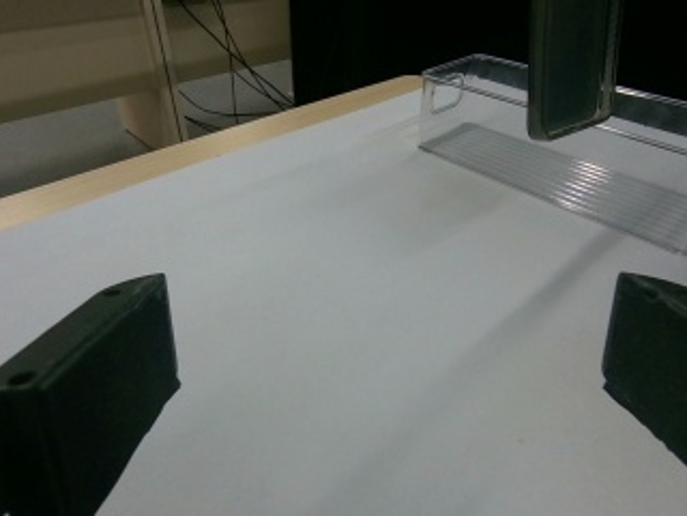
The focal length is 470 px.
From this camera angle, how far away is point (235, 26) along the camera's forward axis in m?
1.626

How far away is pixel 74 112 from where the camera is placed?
2.260 metres

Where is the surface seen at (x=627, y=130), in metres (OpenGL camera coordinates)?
(0.246, 0.110, -0.395)

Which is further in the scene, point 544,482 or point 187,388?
point 187,388

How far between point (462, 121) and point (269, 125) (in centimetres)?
22.6

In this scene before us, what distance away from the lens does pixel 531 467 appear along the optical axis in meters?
0.210

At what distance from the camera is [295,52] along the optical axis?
1.561 m

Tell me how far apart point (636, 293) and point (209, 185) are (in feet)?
1.218

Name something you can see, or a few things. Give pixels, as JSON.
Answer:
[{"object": "clear plastic tray", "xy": [593, 162]}]

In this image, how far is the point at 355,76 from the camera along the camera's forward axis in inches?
59.82

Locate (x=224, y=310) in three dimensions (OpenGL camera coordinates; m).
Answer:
(-0.073, -0.032, -0.287)

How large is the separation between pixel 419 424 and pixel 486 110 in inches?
11.91

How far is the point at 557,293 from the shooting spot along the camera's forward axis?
30.4 centimetres

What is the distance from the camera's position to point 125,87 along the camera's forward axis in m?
1.568

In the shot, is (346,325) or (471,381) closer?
(471,381)

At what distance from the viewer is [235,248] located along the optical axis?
1.107 feet

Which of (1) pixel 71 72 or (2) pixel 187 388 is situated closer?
(2) pixel 187 388

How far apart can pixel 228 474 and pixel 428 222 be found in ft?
0.773
